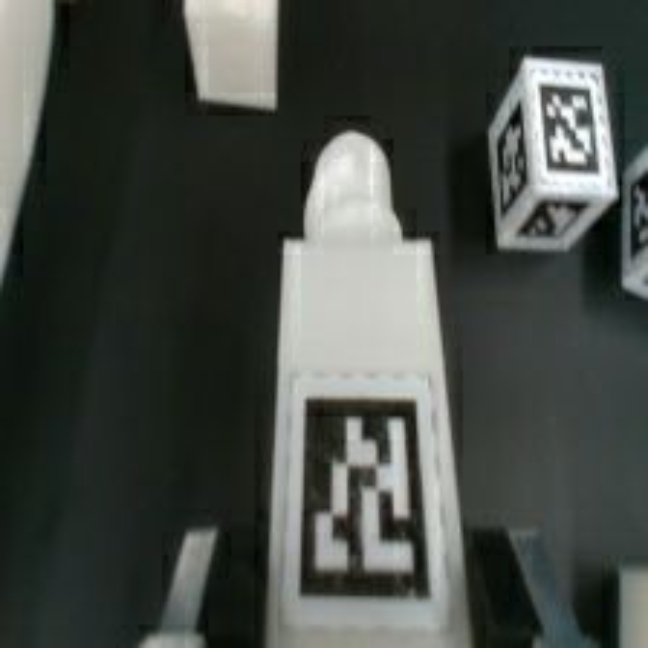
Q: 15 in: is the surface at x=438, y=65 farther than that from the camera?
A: No
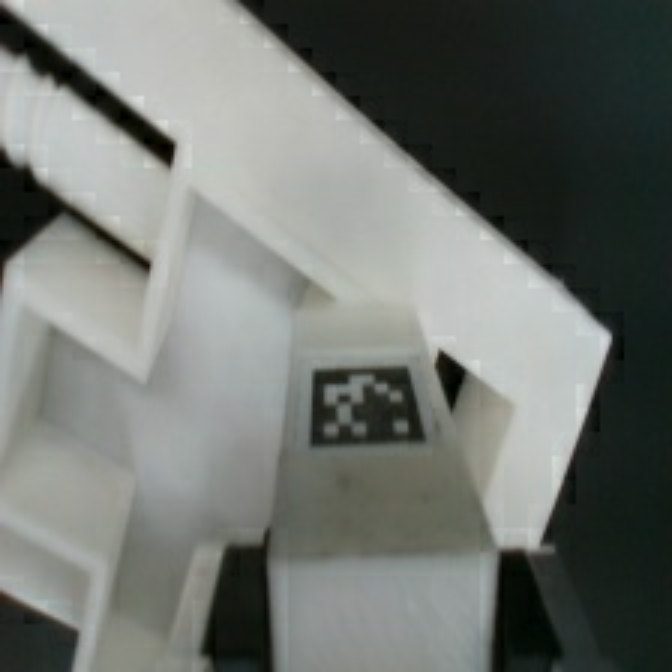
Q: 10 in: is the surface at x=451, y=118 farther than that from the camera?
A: No
